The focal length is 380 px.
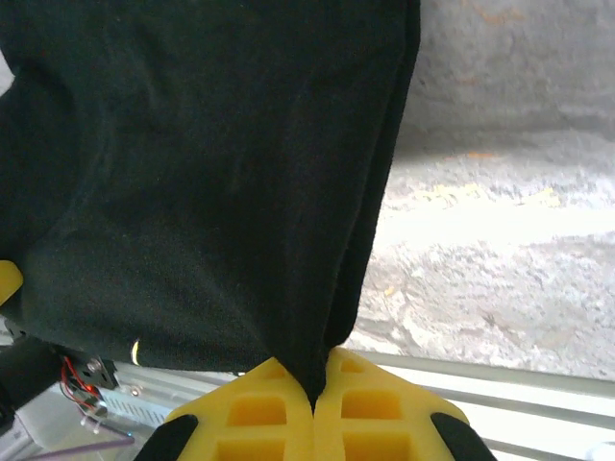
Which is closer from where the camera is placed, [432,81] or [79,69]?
[432,81]

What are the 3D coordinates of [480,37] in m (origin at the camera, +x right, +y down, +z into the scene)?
(0.060, -0.067, 0.129)

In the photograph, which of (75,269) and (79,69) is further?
(79,69)

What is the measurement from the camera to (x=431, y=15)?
0.438 ft

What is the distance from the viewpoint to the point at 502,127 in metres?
0.137

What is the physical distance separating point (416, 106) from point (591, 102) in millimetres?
57

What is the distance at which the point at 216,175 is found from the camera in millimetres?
176

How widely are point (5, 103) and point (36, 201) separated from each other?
62mm

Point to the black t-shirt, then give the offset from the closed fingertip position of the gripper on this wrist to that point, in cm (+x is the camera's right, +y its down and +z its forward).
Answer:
[212,173], offset (-4.6, -6.3, 8.3)

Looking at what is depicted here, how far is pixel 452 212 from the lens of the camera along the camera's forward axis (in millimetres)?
158

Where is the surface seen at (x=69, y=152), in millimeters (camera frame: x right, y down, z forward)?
(-144, -47, 224)

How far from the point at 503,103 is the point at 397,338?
123 millimetres

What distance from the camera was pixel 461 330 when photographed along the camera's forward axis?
17.7 centimetres

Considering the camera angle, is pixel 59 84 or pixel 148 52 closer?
pixel 148 52

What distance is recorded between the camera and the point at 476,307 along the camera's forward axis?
0.169 meters

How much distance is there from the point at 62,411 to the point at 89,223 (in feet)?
1.542

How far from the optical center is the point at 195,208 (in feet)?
0.568

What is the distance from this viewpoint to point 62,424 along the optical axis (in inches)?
21.23
